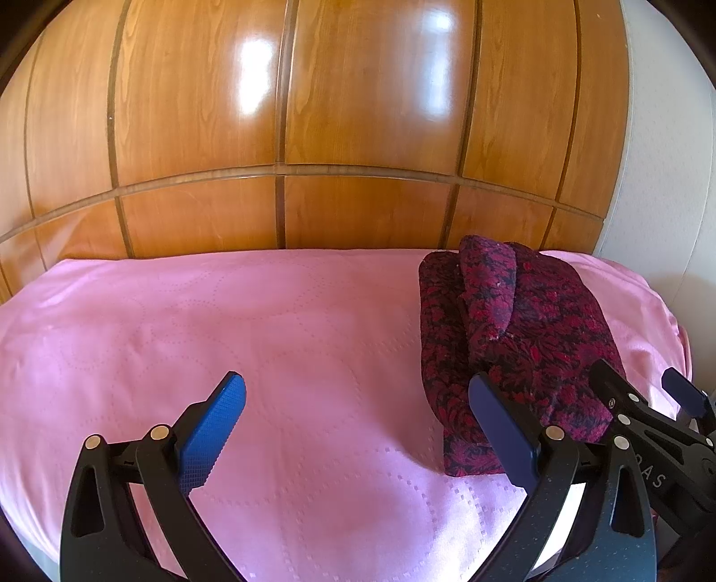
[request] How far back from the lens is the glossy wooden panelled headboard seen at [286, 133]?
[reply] 44.1 cm
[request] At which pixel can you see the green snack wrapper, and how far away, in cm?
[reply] not found
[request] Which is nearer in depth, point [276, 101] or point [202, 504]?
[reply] point [202, 504]
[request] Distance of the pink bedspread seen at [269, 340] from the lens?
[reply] 30.0 cm
